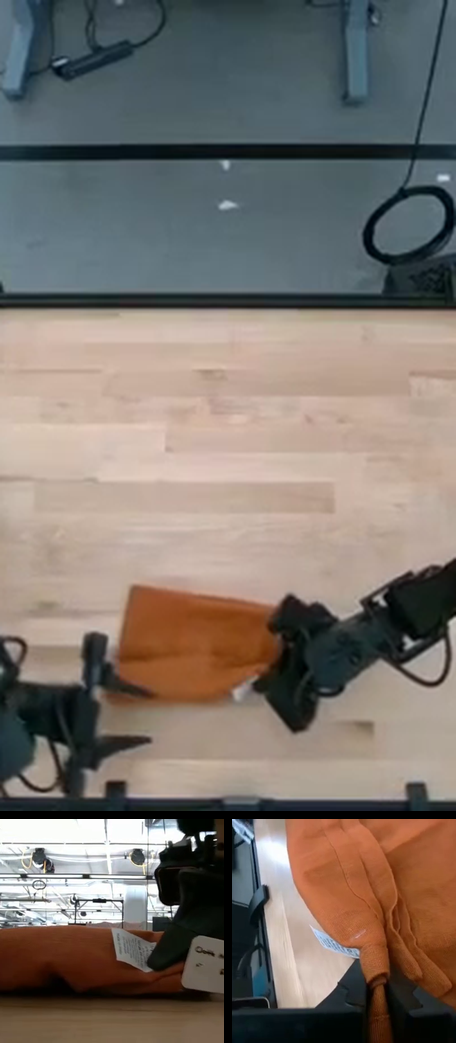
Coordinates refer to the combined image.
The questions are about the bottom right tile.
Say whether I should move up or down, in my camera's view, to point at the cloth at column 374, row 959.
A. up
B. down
A
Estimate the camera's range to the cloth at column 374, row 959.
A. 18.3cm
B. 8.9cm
B
